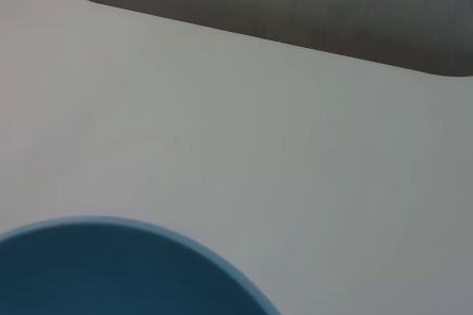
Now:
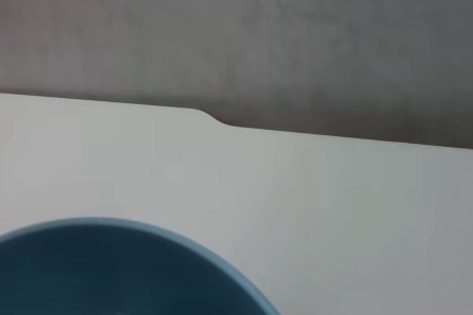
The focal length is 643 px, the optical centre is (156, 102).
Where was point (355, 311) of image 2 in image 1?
[166, 168]
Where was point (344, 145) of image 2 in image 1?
[193, 30]
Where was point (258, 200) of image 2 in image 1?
[101, 69]
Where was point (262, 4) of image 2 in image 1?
out of view
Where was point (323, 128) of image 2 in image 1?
[180, 16]
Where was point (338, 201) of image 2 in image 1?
[175, 77]
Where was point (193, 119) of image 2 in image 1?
out of view
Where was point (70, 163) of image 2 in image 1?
out of view
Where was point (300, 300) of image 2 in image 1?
[120, 156]
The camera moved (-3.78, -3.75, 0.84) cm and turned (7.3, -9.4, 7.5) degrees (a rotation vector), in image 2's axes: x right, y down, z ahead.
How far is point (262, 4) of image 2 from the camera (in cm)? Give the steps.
In image 1: out of view, so can't triangulate
Depth ≈ 57.2 cm
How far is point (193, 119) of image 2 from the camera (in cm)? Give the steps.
In image 1: out of view, so can't triangulate
Depth ≈ 63.8 cm
